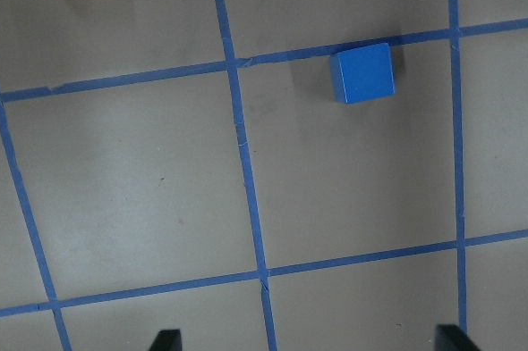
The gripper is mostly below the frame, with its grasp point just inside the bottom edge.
For alignment with the blue block located at column 361, row 71, what lateral step should the arm take? No need to be exact.
right: 7 centimeters
To get the blue block located at column 361, row 71 straight ahead of the gripper, up or down in its camera view?
up
How far forward is the blue block located at column 361, row 71, measured from the fingertips along where the gripper points? No need to be exact.
26 centimeters
